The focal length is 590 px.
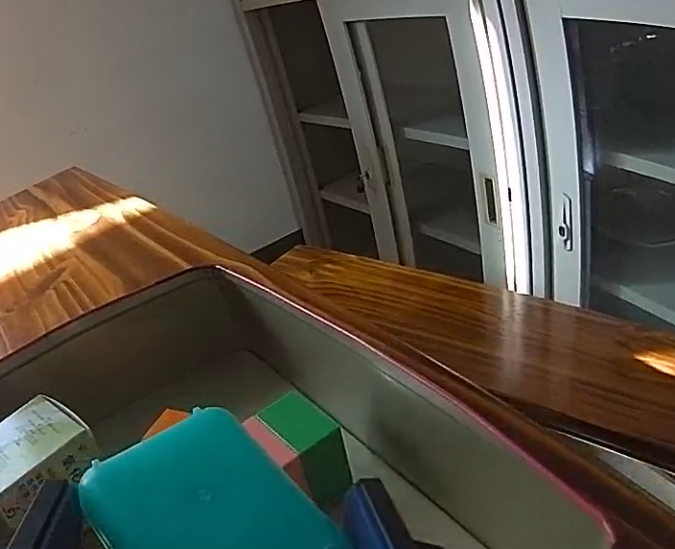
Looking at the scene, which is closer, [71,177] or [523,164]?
[71,177]

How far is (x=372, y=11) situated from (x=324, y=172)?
664mm

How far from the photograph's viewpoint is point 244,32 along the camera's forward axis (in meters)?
1.476

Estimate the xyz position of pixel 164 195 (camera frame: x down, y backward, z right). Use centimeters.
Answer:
(-21.2, -148.1, -44.3)

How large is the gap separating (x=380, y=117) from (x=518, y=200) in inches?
15.53

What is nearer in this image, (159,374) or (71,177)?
(159,374)

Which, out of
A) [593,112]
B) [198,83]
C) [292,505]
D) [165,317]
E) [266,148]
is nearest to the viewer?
[292,505]

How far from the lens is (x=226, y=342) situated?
311mm

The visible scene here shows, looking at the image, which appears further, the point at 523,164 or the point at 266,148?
the point at 266,148

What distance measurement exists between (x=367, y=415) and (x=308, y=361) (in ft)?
0.133

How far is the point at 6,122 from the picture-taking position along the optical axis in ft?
3.903

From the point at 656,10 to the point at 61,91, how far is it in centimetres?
123.6

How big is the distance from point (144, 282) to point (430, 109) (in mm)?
924

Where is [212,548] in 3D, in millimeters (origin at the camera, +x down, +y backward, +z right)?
(50, -97, -21)

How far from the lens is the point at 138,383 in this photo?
289mm

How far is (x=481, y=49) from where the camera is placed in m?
0.927

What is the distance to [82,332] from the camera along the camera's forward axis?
266 mm

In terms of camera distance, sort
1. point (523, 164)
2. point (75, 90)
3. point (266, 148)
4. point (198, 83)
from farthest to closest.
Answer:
point (266, 148), point (198, 83), point (75, 90), point (523, 164)

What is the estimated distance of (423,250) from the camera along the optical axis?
4.686 ft

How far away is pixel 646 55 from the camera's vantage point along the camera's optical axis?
723mm

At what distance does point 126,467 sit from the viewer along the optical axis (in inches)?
4.15

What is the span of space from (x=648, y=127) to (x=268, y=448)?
0.845 metres

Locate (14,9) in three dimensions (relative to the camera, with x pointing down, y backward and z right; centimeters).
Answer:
(-64.9, -112.7, -70.8)
